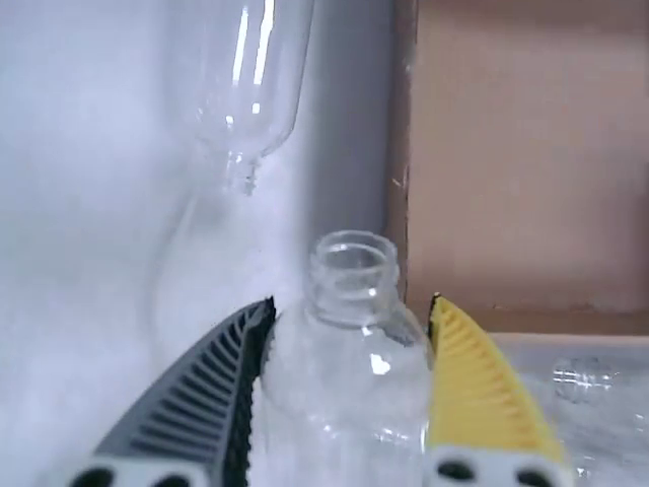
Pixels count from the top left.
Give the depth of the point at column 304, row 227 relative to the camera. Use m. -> 0.196 m
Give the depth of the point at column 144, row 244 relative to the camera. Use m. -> 0.190 m
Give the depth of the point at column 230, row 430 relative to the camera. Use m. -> 0.085 m
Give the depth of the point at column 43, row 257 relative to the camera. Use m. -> 0.186 m
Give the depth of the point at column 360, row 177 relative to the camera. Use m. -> 0.198 m
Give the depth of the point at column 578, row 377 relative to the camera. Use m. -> 0.206 m
